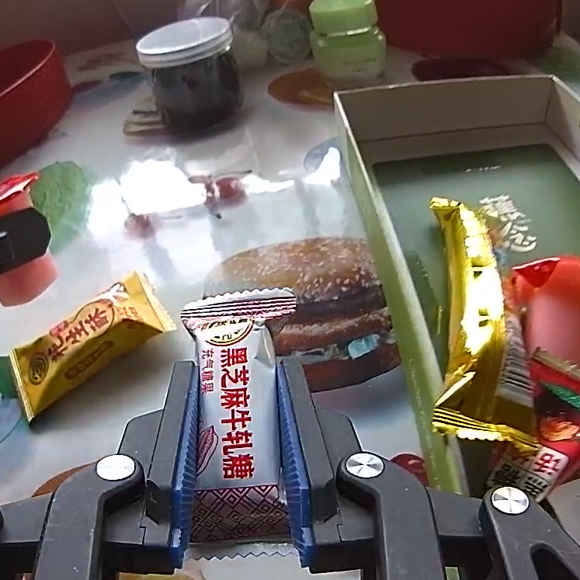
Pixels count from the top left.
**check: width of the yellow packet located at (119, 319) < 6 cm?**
yes

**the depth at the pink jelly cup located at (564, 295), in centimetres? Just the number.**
13.5

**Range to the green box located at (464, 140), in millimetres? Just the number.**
258

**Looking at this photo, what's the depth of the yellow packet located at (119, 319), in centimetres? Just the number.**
19.4

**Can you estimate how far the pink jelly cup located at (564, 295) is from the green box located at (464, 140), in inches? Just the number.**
5.9

